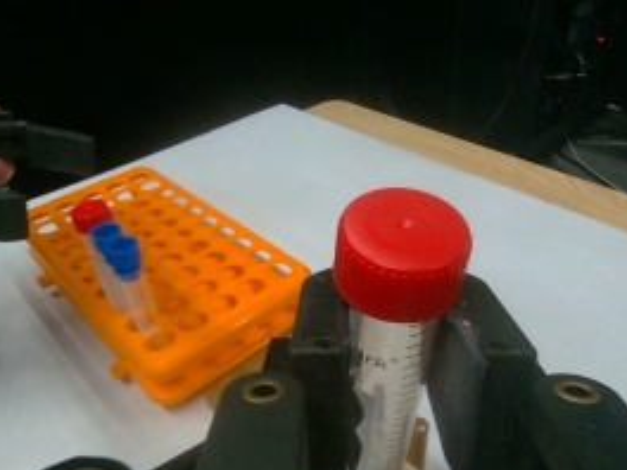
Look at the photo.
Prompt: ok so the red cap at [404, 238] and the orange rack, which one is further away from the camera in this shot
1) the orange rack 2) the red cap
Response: 1) the orange rack

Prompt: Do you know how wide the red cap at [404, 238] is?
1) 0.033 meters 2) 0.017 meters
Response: 2) 0.017 meters

